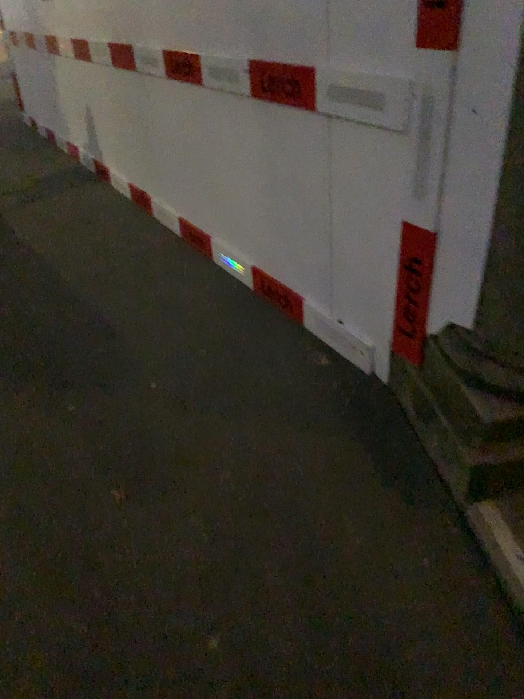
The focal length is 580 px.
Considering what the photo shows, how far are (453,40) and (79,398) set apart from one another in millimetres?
1835

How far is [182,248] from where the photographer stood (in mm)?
3695

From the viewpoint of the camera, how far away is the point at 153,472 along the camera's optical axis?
2.01m

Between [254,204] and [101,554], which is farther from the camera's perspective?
[254,204]

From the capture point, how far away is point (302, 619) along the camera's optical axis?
1.50m

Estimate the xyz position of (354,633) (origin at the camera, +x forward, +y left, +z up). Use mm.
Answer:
(1459, -237, -735)

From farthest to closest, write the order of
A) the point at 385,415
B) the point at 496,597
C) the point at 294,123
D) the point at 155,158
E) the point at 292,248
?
the point at 155,158, the point at 292,248, the point at 294,123, the point at 385,415, the point at 496,597

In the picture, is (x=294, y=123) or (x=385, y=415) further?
(x=294, y=123)

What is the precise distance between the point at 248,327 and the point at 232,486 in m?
1.01

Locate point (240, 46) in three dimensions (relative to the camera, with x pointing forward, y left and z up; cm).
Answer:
(247, 9, 126)

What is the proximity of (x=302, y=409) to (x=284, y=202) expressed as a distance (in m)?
0.96

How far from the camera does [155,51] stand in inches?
128

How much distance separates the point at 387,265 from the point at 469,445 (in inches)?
27.4

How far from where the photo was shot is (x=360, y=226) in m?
2.13

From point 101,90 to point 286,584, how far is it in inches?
162

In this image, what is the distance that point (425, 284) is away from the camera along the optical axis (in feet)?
6.22

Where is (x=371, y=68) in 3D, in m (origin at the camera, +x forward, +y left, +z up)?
(1.80, -0.34, 0.85)

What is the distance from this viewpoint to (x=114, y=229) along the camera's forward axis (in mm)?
4059

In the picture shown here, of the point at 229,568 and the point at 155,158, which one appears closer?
the point at 229,568

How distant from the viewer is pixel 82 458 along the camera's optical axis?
2088mm

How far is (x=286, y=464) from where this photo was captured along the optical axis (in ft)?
6.54

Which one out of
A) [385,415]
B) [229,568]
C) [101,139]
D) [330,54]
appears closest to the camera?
[229,568]

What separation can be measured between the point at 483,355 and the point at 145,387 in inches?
53.1
